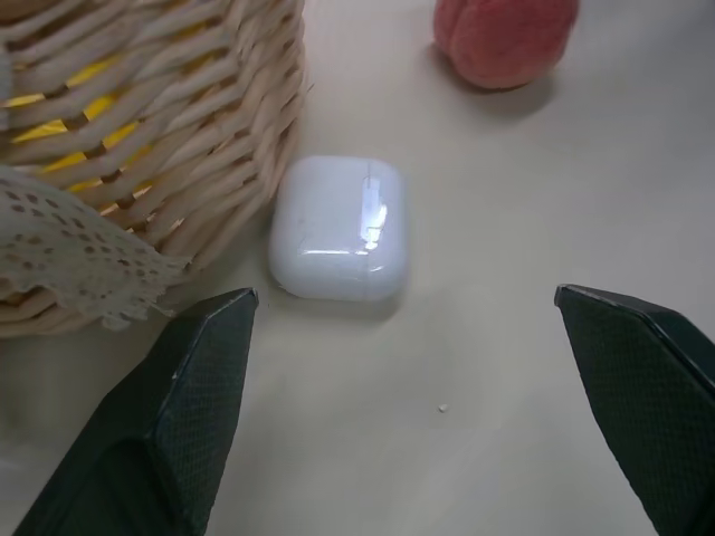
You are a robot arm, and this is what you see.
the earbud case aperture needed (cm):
4.6
